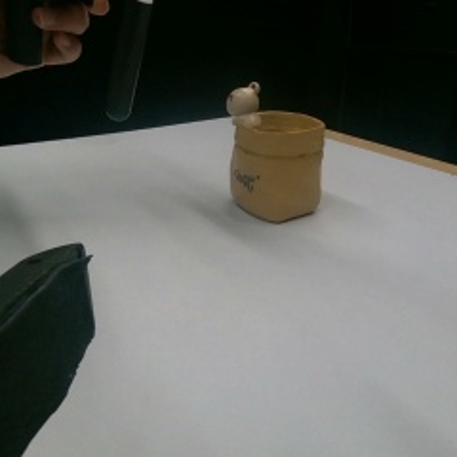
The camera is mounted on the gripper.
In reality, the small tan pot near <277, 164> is 74 mm wide.
